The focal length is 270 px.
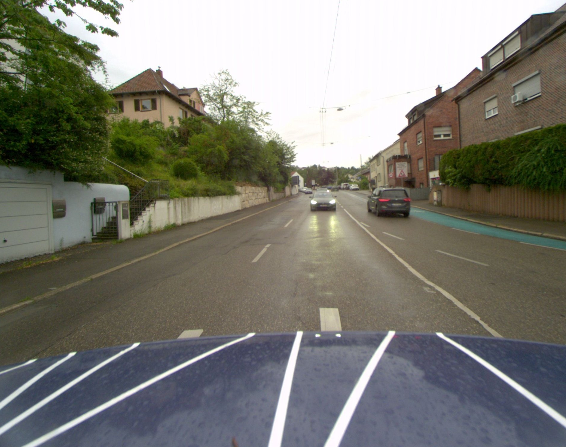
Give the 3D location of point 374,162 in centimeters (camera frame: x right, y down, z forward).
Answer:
(1933, -1279, 5498)

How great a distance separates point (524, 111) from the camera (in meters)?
13.7

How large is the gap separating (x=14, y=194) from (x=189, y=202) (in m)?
7.55

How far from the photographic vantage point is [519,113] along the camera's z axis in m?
14.1

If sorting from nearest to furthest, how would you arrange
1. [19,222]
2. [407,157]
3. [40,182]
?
[19,222]
[40,182]
[407,157]

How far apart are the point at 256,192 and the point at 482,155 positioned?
21.6 metres

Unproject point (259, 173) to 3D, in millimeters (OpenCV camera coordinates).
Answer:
(-2847, -6385, 34118)

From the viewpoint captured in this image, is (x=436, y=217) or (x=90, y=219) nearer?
(x=90, y=219)

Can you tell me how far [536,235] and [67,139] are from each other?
632 inches

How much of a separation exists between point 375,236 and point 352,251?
8.33ft

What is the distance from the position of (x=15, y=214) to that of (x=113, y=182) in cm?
425

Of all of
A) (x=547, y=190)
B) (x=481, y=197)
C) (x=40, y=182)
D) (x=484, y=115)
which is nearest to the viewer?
(x=40, y=182)

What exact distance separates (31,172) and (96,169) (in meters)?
1.51

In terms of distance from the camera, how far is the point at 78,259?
8.35 meters

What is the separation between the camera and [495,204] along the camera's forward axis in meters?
13.5

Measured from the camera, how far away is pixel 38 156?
8185 mm

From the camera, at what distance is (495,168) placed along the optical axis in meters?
12.4

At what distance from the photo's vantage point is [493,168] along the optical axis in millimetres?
12532

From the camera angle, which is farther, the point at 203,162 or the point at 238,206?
the point at 238,206

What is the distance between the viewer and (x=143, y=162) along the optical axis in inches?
600

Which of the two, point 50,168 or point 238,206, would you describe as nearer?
point 50,168

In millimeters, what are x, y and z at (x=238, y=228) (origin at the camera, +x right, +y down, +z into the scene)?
(-2200, 201, 14076)

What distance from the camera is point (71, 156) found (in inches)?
336
